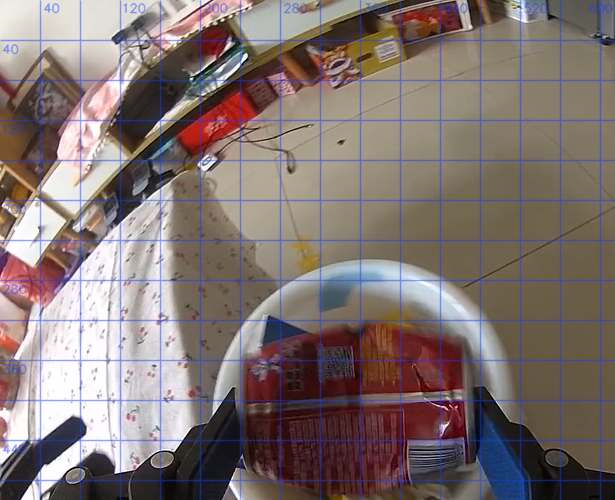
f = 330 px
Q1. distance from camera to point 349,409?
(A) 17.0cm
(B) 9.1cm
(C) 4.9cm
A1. (B) 9.1cm

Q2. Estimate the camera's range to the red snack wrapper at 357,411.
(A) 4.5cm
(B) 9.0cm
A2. (B) 9.0cm

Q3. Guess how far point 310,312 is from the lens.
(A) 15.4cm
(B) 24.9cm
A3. (B) 24.9cm

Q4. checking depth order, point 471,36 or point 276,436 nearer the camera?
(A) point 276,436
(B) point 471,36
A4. (A) point 276,436

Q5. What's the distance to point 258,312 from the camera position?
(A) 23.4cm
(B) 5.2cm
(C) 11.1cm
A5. (A) 23.4cm

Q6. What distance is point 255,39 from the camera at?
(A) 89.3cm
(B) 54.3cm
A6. (A) 89.3cm

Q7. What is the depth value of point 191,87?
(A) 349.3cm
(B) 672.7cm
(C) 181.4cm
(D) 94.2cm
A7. (D) 94.2cm

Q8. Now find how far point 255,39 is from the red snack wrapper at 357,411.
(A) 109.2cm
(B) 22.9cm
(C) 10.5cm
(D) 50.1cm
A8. (A) 109.2cm

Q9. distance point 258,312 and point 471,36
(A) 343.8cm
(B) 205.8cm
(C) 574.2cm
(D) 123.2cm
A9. (D) 123.2cm

